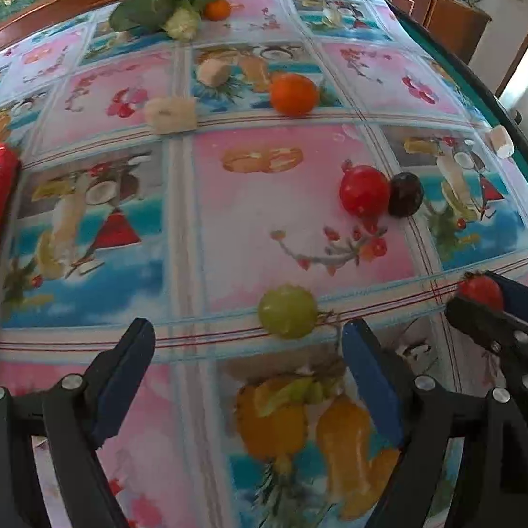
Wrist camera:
Would you say the green grape-like fruit is wider than 70 mm?
no

Which is closer to where the photo was taken from, the green grape-like fruit or the table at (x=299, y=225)?
the green grape-like fruit

